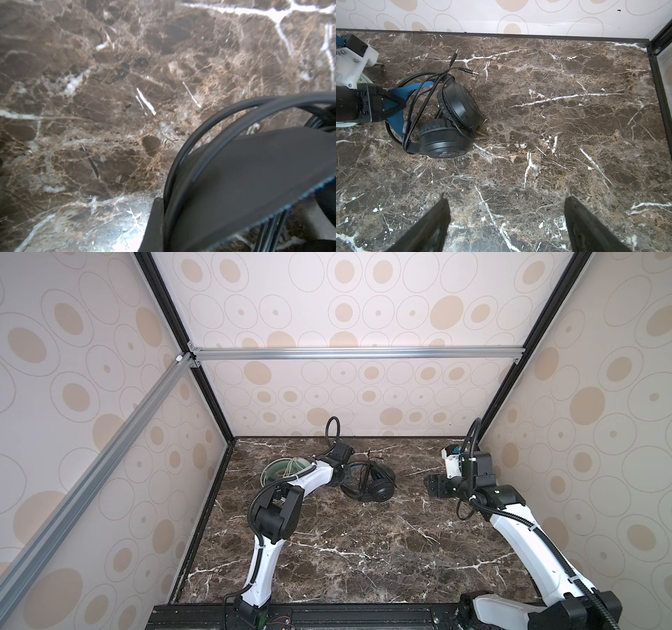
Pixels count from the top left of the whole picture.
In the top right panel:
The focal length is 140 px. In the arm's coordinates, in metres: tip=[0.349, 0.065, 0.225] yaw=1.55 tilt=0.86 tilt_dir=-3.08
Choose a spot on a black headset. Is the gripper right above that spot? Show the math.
Black headset: at (444, 140)
Going straight down, the gripper lands at: (516, 191)
Error right in the picture: about -0.118 m
Error up in the picture: about 0.079 m
Picture right, in the arm's axes = (cos(yaw), sin(yaw)) = (cos(1.55), sin(1.55)) = (0.021, 1.000)
Picture up, in the arm's axes = (-sin(yaw), cos(yaw)) = (-1.000, 0.021)
Move = error right * picture right + error up * picture up = -0.118 * (0.021, 1.000) + 0.079 * (-1.000, 0.021) = (-0.081, -0.116) m
New position = tip + move = (0.349, 0.065) + (-0.081, -0.116) = (0.268, -0.051) m
Length of the move = sqrt((-0.081)^2 + (-0.116)^2) = 0.141 m
Lined up (within 0.02 m)? 0.141 >= 0.02, so no
